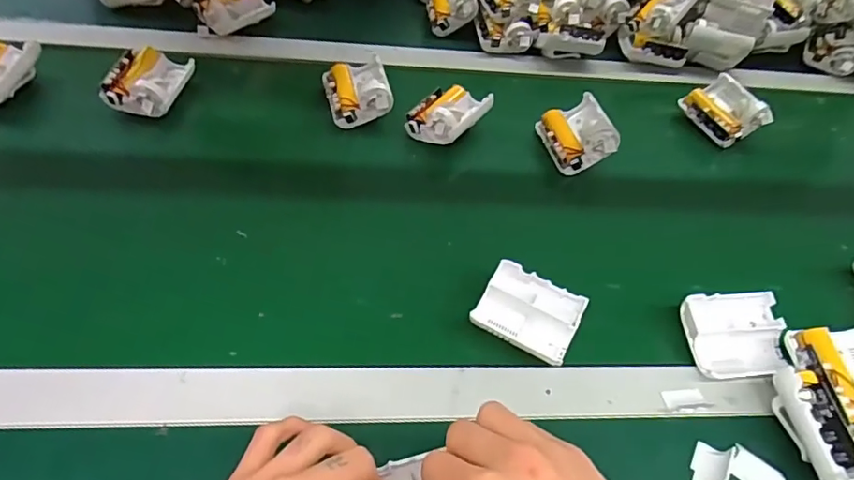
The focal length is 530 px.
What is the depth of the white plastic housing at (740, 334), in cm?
44.3
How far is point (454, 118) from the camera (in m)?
0.55
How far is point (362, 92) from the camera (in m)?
0.57
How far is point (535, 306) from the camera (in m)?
0.43
